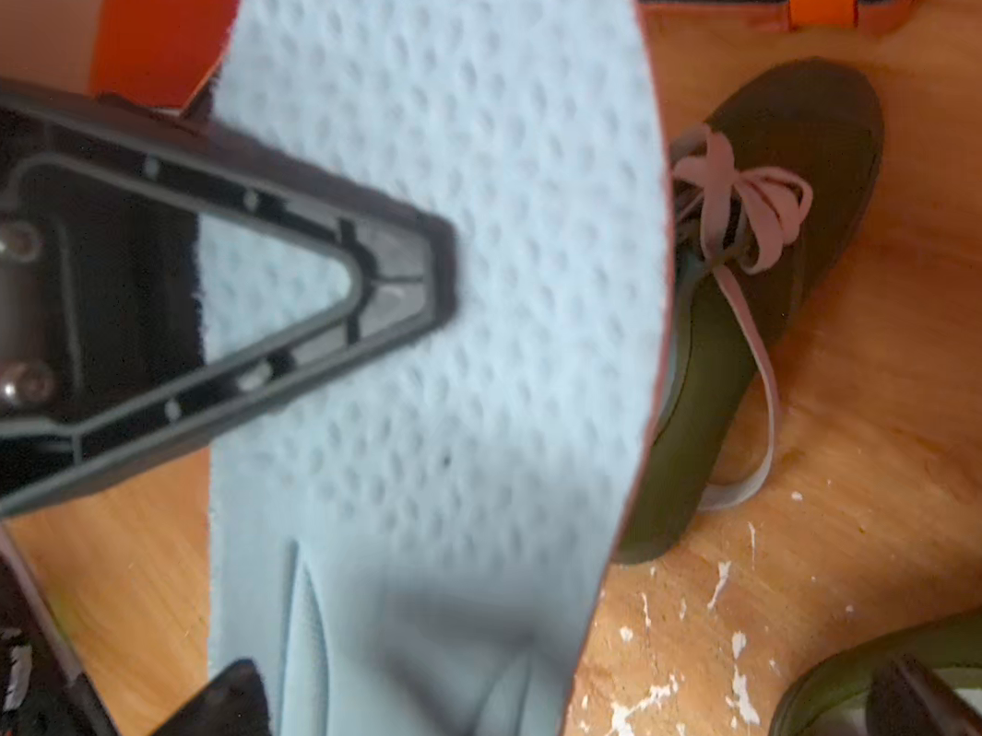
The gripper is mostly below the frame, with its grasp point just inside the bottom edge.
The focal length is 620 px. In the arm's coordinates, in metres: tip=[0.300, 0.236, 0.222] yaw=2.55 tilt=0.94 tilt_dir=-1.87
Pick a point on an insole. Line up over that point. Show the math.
Insole: pixel (435, 60)
Spot straight below the gripper: (581, 688)
Error right in the picture ≈ -0.008 m
Error up in the picture ≈ 0.082 m
Picture right, in the arm's axes = (cos(yaw), sin(yaw)) = (cos(2.55), sin(2.55)) = (-0.830, 0.558)
Picture up, in the arm's axes = (-sin(yaw), cos(yaw)) = (-0.558, -0.830)
Move = error right × picture right + error up × picture up = -0.008 × (-0.830, 0.558) + 0.082 × (-0.558, -0.830) = (-0.039, -0.073) m
Target = tip + move = (0.300, 0.236) + (-0.039, -0.073) = (0.261, 0.163) m
Distance to move = √((-0.039)² + (-0.073)²) = 0.083 m
Lined up before moving (within 0.02 m)? 0.083 ≥ 0.02, so no
